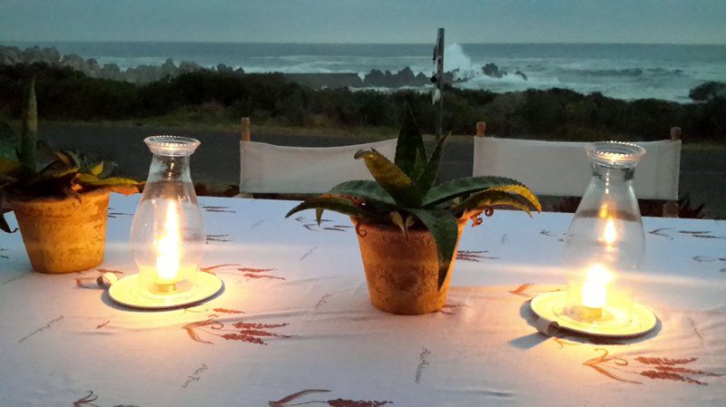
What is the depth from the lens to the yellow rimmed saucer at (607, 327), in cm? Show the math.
Edges: (530, 310), (657, 319)
Actual size across the line of sight ≈ 15.1 cm
Size in the image = sqrt((657 - 530)^2 + (319 - 310)^2) = 127 px
Focal length ≈ 700 px
Distance from the camera = focal length * actual size / size in the image = 700 * 15.1 / 127 = 83.2 cm
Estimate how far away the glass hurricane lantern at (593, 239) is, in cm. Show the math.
Edges: (590, 143), (605, 337)
Actual size across the line of sight ≈ 23.0 cm
Size in the image = sqrt((605 - 590)^2 + (337 - 143)^2) = 195 px
Distance from the camera = focal length * actual size / size in the image = 700 * 23.0 / 195 = 82.6 cm
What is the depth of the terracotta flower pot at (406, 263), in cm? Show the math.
Edges: (358, 246), (458, 246)
Actual size across the line of sight ≈ 12.0 cm
Size in the image = 458 - 358 = 100 px
Distance from the camera = focal length * actual size / size in the image = 700 * 12.0 / 100 = 84.0 cm
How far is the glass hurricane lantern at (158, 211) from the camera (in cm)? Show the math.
Edges: (165, 135), (165, 309)
Actual size across the line of sight ≈ 22.4 cm
Size in the image = 309 - 135 = 174 px
Distance from the camera = focal length * actual size / size in the image = 700 * 22.4 / 174 = 90.1 cm
